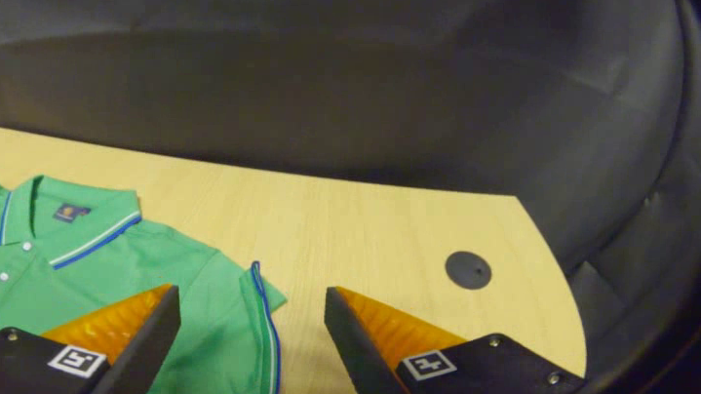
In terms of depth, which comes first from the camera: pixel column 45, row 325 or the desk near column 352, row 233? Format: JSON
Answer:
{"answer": "pixel column 45, row 325"}
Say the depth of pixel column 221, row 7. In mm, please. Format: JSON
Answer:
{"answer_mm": 229}
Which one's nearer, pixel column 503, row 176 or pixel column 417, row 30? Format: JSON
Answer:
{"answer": "pixel column 417, row 30"}
